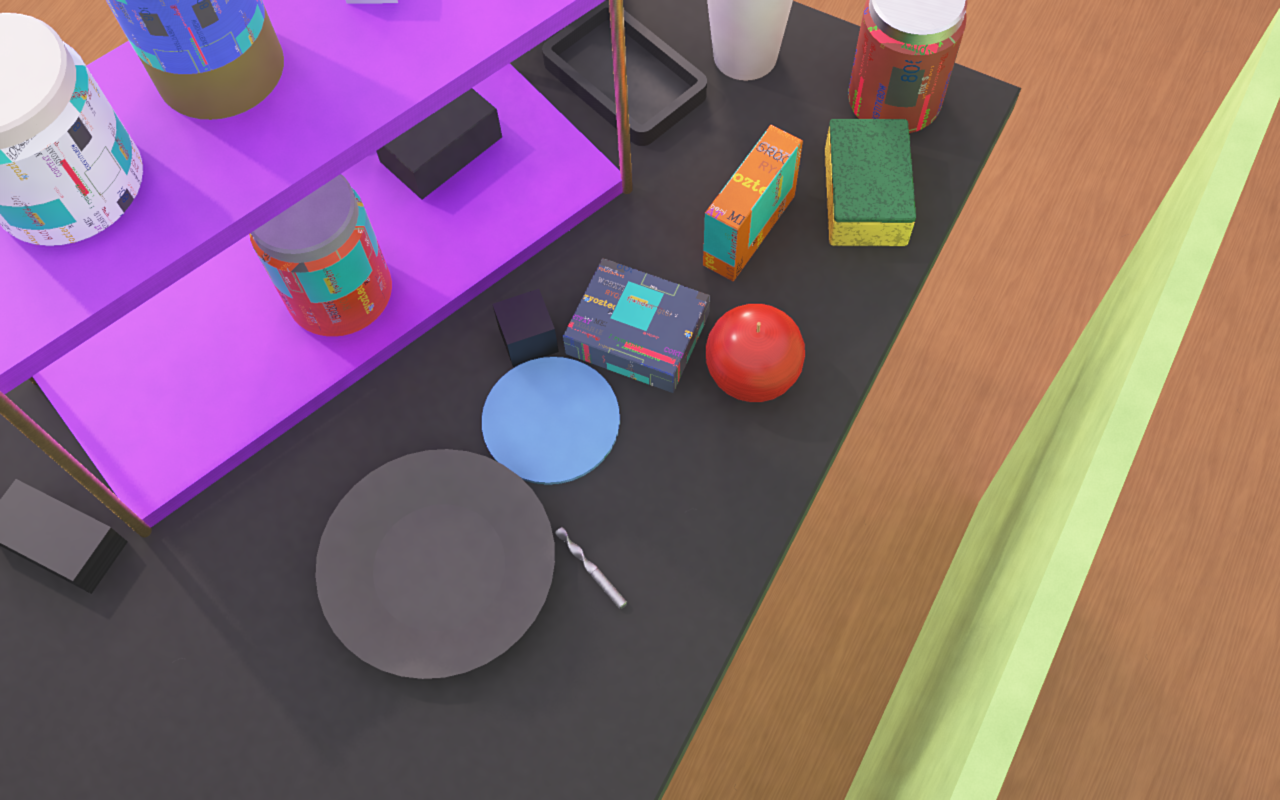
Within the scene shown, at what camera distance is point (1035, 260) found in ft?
6.06

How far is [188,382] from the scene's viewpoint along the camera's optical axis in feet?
2.94

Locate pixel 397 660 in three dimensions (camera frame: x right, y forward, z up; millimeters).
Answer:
(-154, 805, -166)

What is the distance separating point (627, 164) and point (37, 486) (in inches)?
18.77

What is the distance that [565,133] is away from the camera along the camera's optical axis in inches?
38.60

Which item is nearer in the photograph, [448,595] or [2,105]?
[2,105]

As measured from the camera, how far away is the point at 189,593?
33.25 inches

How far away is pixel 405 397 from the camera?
35.56 inches

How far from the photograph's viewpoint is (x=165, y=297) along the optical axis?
92.5cm

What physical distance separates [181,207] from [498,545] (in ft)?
0.98

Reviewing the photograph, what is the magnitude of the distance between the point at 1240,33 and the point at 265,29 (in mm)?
1791

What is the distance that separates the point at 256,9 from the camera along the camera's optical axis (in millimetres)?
699

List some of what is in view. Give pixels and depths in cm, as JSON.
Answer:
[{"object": "tray", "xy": [649, 69], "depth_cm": 102.2}]

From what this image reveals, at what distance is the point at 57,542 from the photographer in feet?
2.73

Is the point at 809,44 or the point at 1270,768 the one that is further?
the point at 1270,768

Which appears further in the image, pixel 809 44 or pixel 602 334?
pixel 809 44

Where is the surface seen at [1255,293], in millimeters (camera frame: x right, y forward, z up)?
(883, 1813, 153)

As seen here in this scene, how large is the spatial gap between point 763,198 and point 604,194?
0.13 meters
